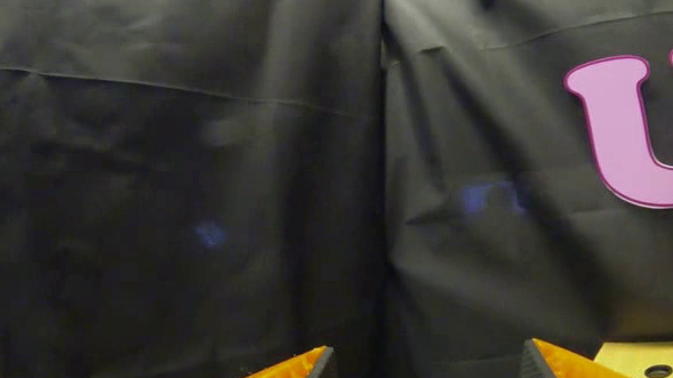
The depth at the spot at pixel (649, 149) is 17.7 inches.
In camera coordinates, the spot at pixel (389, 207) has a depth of 29.7 inches.
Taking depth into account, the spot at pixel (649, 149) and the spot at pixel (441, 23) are 21.4 inches apart.
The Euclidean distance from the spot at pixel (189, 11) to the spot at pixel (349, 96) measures 14.1 inches.
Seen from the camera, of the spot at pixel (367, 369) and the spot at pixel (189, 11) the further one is the spot at pixel (367, 369).
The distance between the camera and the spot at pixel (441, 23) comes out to 28.8 inches.
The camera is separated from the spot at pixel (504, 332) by 25.0 inches.
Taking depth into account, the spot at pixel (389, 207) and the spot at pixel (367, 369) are 14.7 inches apart.
